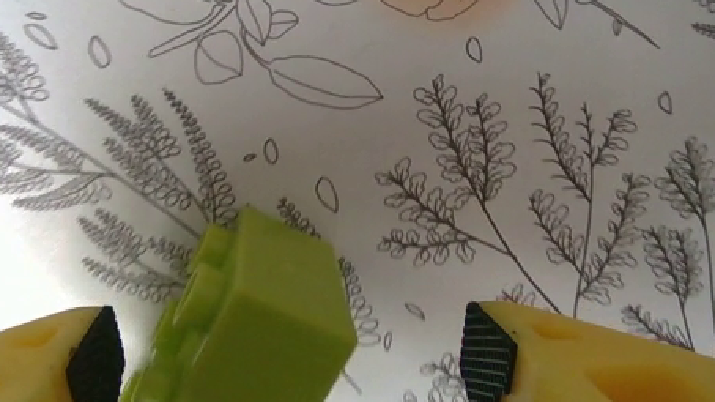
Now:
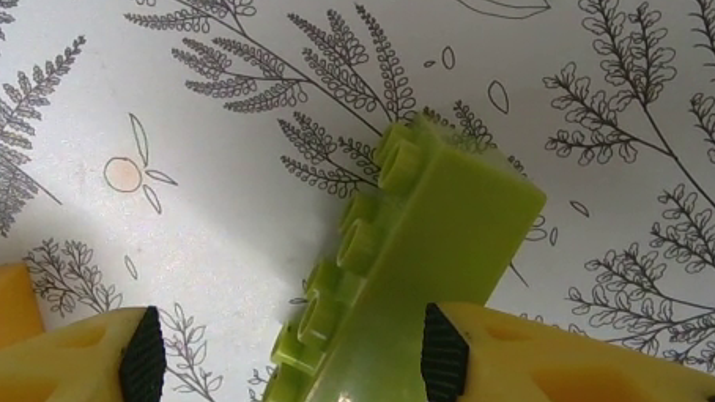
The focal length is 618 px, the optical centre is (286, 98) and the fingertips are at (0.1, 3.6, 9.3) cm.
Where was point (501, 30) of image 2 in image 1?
[329, 122]
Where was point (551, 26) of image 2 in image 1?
[384, 117]
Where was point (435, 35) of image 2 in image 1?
[256, 126]
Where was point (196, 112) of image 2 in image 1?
out of view
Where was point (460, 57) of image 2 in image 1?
[284, 151]
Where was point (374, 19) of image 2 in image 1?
[185, 107]
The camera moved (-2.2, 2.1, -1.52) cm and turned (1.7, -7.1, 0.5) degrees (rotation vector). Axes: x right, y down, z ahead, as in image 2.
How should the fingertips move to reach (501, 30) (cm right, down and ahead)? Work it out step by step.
In image 1: (329, 122)
Lens distortion: small
Without the rotation = (329, 122) rotated by (-1.7, 7.1, -0.5) degrees = (407, 140)
Parallax in y = 140 − 30 = 110 px
Pixels from centre = 140 − 98 = 42 px
Depth = (focal length × move down − pixels from centre × move ahead) ÷ parallax = (618 × 2.1 − 42 × (-1.52)) ÷ 110 = (1297.8 − (-63.84)) ÷ 110 = 1361.64 ÷ 110 = 12.4 cm
Right of the camera = (x − centre x) × depth ÷ focal length = (501 − 286) × 12.4 ÷ 618 = 4.3 cm
Down from the camera = (y − centre y) × depth ÷ focal length = (30 − 98) × 12.4 ÷ 618 = -1.4 cm
From the fingertips = (right, down, depth) − fingertips = (4.3, -1.4, 12.4) − (0.1, 3.6, 9.3) = (4.2, -5.0, 3.1) cm
Between the fingers? no
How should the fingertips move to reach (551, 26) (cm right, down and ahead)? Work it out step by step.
In image 1: (384, 117)
Lens distortion: small
Without the rotation = (384, 117) rotated by (-1.7, 7.1, -0.5) degrees = (465, 135)
Parallax in y = 135 − 26 = 109 px
Pixels from centre = 135 − 98 = 37 px
Depth = (focal length × move down − pixels from centre × move ahead) ÷ parallax = (618 × 2.1 − 37 × (-1.52)) ÷ 109 = (1297.8 − (-56.24)) ÷ 109 = 1354.04 ÷ 109 = 12.4 cm
Right of the camera = (x − centre x) × depth ÷ focal length = (551 − 286) × 12.4 ÷ 618 = 5.3 cm
Down from the camera = (y − centre y) × depth ÷ focal length = (26 − 98) × 12.4 ÷ 618 = -1.4 cm
From the fingertips = (right, down, depth) − fingertips = (5.3, -1.4, 12.4) − (0.1, 3.6, 9.3) = (5.2, -5.0, 3.1) cm
Between the fingers? no
